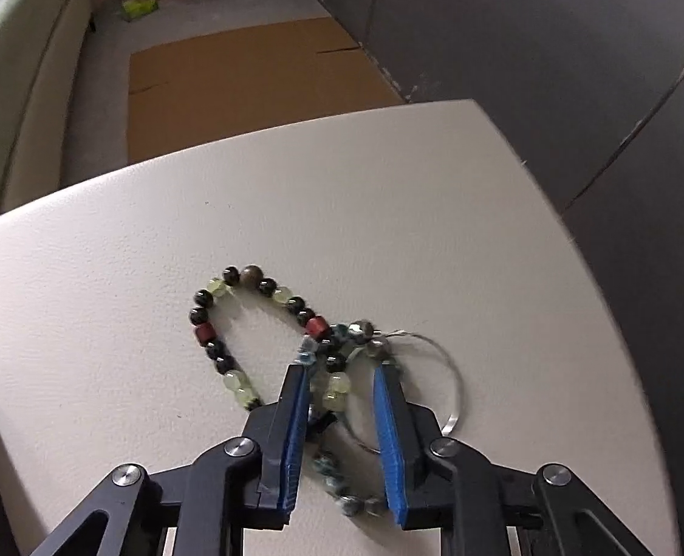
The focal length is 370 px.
[INFO] nearer to lens (the spot at pixel 295,60 / the spot at pixel 469,220): The spot at pixel 469,220
[INFO] camera range to the spot at pixel 427,276: 6.4 in
[INFO] distance camera to the spot at pixel 283,80: 33.4 in
[INFO] closer one (the spot at pixel 578,274, the spot at pixel 111,303): The spot at pixel 111,303
[INFO] the spot at pixel 325,262 range from camera: 6.3 in
[INFO] 3D dist the spot at pixel 111,303 to the spot at pixel 295,60: 38.0 in
